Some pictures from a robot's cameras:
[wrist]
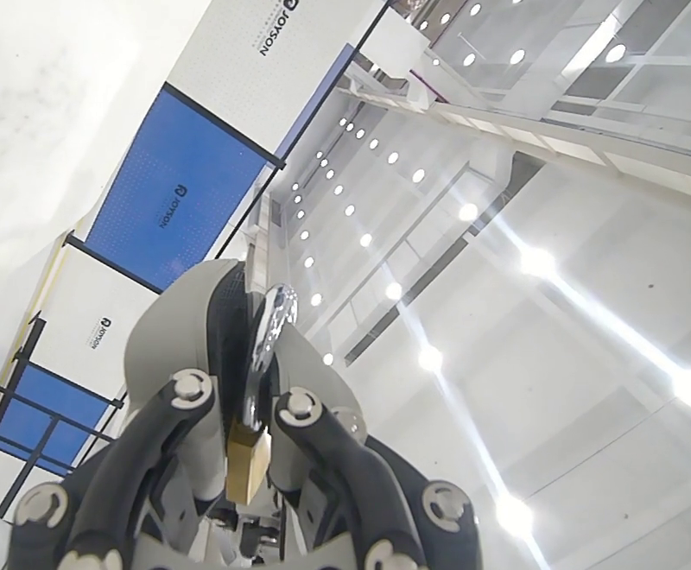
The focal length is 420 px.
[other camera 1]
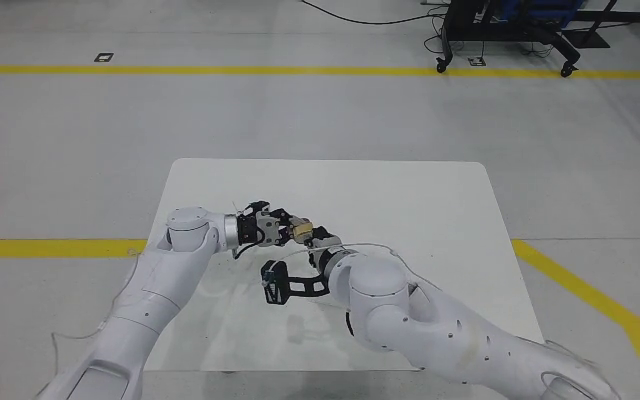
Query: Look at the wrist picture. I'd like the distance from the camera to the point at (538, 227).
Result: 10.36 metres
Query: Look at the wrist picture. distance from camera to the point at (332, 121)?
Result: 14.28 metres
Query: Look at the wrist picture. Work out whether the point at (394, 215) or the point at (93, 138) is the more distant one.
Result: The point at (394, 215)
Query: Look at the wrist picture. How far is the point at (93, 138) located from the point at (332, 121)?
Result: 14.89 metres
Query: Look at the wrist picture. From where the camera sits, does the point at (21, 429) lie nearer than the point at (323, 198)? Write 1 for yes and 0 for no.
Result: 1
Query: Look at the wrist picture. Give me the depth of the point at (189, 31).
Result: 0.50 metres
